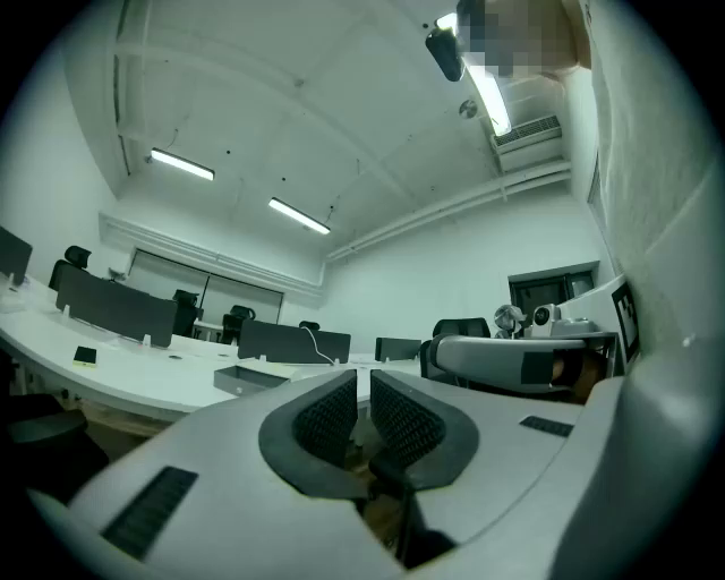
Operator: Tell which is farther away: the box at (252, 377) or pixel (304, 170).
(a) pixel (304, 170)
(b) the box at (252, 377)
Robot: (a)
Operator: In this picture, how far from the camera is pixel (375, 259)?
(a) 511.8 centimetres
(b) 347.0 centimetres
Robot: (b)
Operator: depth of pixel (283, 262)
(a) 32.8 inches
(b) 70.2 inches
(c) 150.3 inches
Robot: (c)
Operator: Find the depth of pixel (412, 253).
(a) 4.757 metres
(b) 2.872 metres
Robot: (b)
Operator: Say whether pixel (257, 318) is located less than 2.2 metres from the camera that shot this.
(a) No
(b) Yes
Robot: (a)
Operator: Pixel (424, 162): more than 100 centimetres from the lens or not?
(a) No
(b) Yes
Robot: (b)
